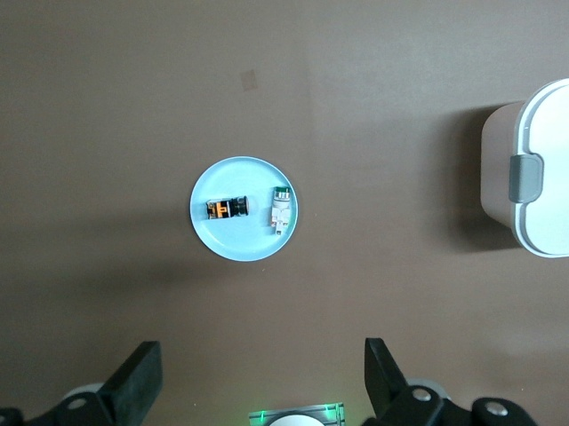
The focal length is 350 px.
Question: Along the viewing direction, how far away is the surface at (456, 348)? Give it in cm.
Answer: The depth is 68.0 cm.

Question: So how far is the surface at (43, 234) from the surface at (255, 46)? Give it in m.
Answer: About 0.500 m apart.

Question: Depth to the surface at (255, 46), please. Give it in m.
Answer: I'd estimate 0.550 m.

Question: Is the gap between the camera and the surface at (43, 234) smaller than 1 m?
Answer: Yes.

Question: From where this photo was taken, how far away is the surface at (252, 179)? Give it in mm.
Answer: It's about 596 mm away.

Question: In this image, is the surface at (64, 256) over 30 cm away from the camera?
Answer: Yes.

